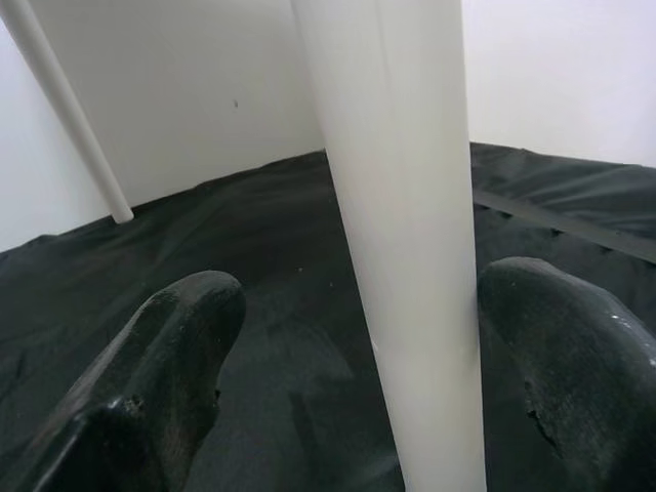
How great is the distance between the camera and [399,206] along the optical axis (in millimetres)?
84

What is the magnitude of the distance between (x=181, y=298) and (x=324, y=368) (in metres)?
0.12

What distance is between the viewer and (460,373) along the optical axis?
10.0 cm

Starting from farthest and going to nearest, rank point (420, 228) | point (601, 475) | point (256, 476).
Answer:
point (256, 476)
point (420, 228)
point (601, 475)

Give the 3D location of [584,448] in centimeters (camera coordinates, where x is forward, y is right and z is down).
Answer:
(6.5, 4.1, 3.3)

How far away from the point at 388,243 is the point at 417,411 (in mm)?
47

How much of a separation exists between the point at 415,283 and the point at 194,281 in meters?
0.05

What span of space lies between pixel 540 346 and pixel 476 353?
29mm

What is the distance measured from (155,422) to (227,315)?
31 mm

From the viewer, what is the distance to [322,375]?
0.591 feet

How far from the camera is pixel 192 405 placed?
71 millimetres

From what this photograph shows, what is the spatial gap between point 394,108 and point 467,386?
7.1cm

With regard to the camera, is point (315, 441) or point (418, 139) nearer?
point (418, 139)

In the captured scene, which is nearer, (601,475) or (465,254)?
(601,475)

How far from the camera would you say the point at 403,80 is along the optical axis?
0.245 feet

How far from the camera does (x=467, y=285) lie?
0.09 m

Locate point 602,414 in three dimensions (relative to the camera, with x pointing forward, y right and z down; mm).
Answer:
(62, 41, 26)

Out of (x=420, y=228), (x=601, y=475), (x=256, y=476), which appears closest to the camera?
(x=601, y=475)

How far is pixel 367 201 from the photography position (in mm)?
87

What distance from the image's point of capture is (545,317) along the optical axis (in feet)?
0.24

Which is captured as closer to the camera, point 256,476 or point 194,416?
point 194,416

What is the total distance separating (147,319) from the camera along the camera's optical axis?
7.1 cm

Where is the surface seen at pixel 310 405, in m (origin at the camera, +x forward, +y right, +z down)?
(0.166, -0.007, 0.067)
